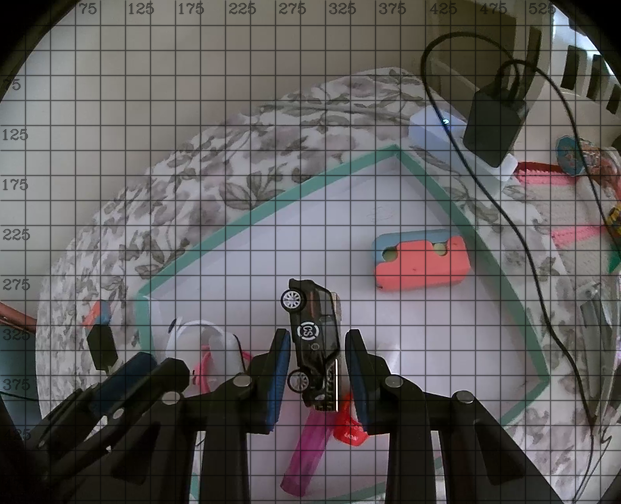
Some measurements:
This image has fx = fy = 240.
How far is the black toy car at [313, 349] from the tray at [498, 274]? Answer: 136 millimetres
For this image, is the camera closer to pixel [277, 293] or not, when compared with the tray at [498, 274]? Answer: No
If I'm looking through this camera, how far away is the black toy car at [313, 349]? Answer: 117 millimetres
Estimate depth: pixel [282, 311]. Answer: 184 millimetres
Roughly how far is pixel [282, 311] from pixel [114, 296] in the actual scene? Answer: 274 millimetres
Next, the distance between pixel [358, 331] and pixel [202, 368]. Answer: 112 millimetres
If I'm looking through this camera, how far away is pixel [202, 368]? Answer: 141 millimetres
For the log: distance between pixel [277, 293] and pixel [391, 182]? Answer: 141 millimetres
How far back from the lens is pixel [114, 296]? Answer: 258 millimetres
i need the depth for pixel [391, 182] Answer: 205 millimetres
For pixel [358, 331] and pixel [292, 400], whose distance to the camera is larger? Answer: Pixel [292, 400]
